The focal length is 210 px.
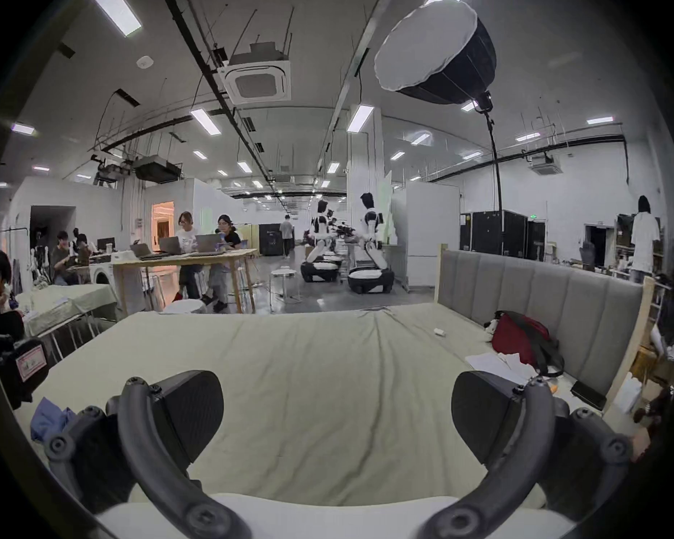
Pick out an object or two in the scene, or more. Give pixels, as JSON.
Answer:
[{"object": "crumpled blue cloth", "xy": [49, 417]}]

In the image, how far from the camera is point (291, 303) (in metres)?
2.731

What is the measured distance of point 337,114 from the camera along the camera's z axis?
173.63 inches

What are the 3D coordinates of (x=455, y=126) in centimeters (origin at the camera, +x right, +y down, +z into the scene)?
(426.3, -516.5, 541.7)

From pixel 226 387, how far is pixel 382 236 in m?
3.273

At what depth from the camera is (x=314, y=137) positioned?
6.415 meters

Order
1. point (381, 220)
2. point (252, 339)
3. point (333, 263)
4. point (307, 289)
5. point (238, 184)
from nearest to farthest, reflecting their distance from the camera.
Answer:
point (252, 339) → point (381, 220) → point (307, 289) → point (333, 263) → point (238, 184)

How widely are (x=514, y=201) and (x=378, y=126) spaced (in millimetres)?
4816

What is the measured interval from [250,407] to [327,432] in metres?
0.210

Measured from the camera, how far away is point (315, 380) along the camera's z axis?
0.558 m

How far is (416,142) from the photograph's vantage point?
630.5cm

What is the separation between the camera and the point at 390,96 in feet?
14.611

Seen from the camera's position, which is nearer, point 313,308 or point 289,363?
point 289,363

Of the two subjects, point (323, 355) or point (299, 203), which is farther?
point (299, 203)

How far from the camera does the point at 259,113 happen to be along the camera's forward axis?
5066mm

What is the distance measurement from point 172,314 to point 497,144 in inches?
330.75

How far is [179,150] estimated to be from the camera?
503.0cm

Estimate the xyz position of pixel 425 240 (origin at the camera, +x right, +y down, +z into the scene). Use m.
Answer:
(1.440, -0.468, 3.116)
